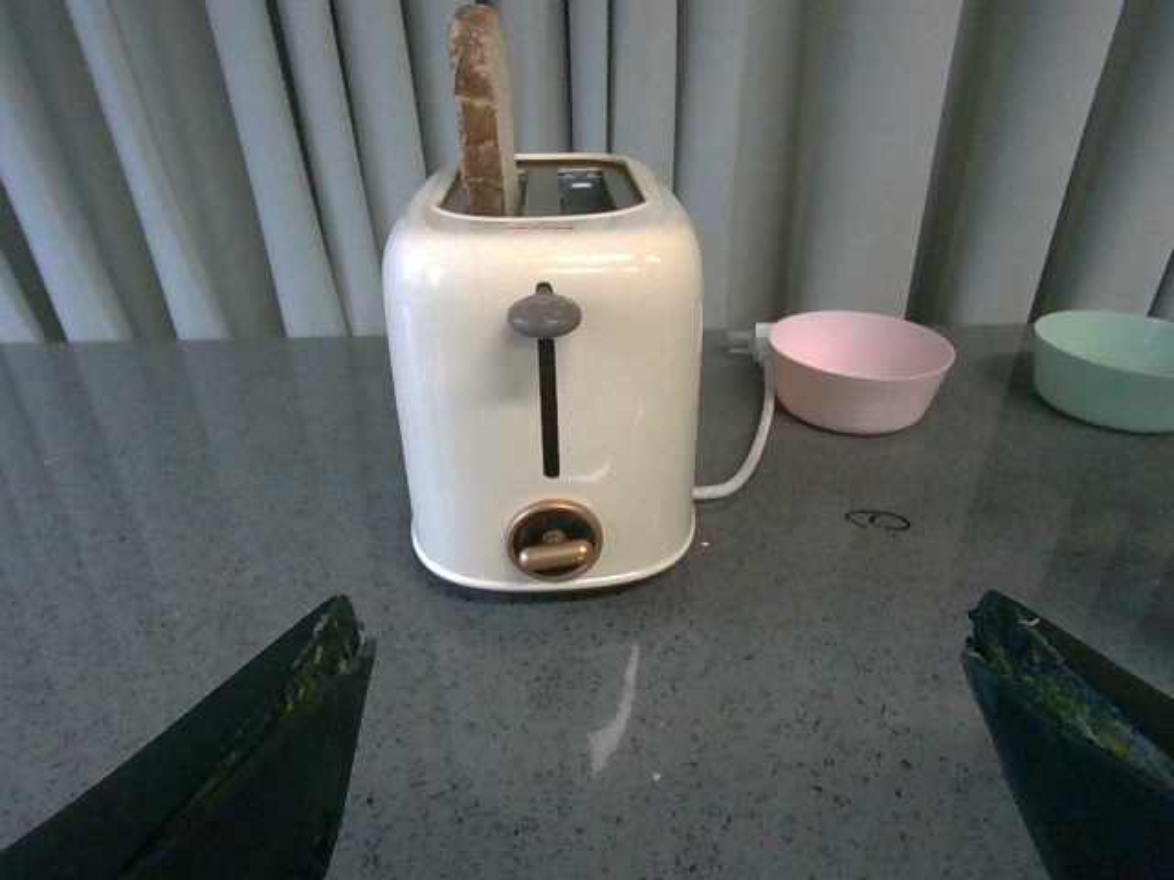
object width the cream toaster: 116 mm.
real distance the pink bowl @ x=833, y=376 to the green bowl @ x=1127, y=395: 186 mm.
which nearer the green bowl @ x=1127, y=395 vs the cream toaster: The cream toaster.
